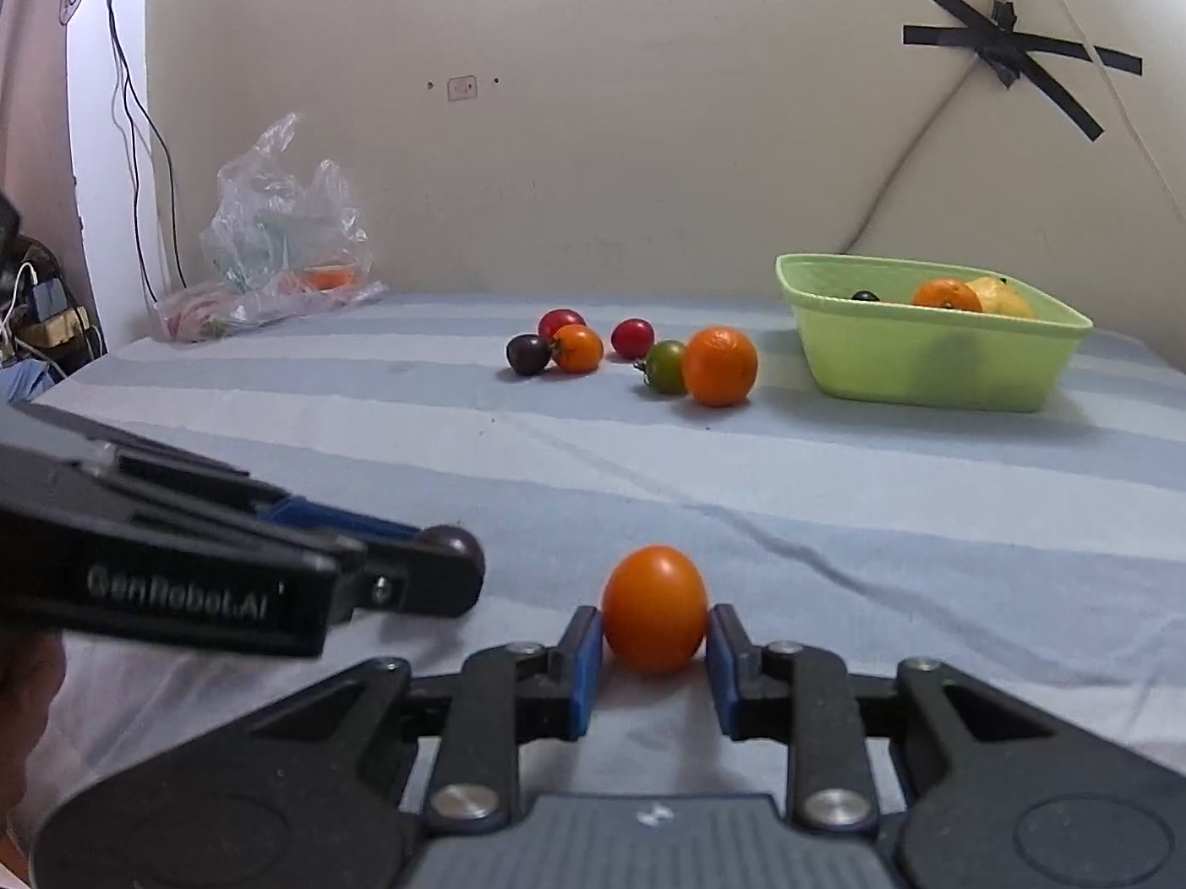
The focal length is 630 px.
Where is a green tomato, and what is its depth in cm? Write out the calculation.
Location: (665, 365)
Endpoints: (663, 340), (664, 395)
Span in pixels = √((664 − 663)² + (395 − 340)²) = 55 px
Actual span ≈ 2.7 cm
Depth = focal length × actual span ÷ span in pixels = 630 × 2.7 ÷ 55 = 30.9 cm
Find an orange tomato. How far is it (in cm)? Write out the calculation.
Location: (654, 609)
Endpoints: (638, 549), (672, 672)
Span in pixels = √((672 − 638)² + (672 − 549)²) = 128 px
Actual span ≈ 3.0 cm
Depth = focal length × actual span ÷ span in pixels = 630 × 3.0 ÷ 128 = 14.8 cm
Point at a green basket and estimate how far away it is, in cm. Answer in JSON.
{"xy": [927, 352], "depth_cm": 27.6}
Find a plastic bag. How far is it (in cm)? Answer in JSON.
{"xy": [276, 226], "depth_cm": 55.2}
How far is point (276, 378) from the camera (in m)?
0.38
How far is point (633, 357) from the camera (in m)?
0.36
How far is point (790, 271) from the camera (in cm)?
39.0
